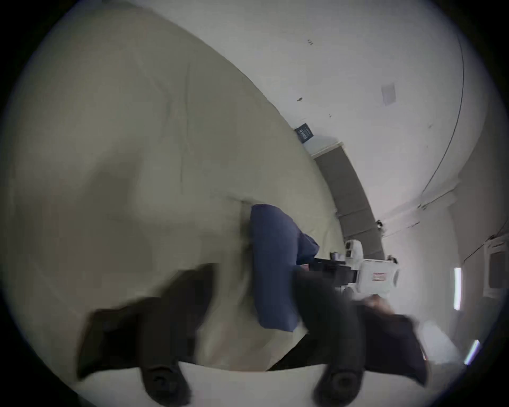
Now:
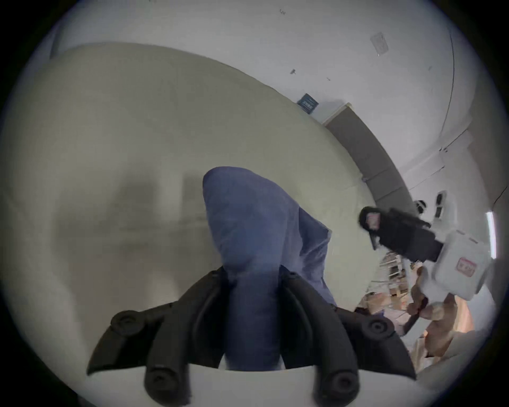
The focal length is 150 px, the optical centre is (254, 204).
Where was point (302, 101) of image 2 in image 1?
[299, 129]
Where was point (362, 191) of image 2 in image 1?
[333, 225]
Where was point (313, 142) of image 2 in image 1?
[298, 164]
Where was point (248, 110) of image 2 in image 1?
[247, 110]
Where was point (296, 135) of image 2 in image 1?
[284, 150]
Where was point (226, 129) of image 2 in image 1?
[221, 112]
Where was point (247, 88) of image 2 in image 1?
[253, 96]
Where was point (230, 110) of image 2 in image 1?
[230, 102]
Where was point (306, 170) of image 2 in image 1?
[284, 180]
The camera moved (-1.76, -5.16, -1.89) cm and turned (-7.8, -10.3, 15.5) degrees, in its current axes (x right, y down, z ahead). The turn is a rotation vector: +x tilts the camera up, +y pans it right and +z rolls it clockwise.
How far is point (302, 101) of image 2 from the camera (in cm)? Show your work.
Match in image 1: (299, 129)
Lens distortion: too large to triangulate
Estimated depth ≈ 96.5 cm
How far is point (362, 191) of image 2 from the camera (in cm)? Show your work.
Match in image 1: (333, 225)
Lens distortion: too large to triangulate
Estimated depth ≈ 72.9 cm
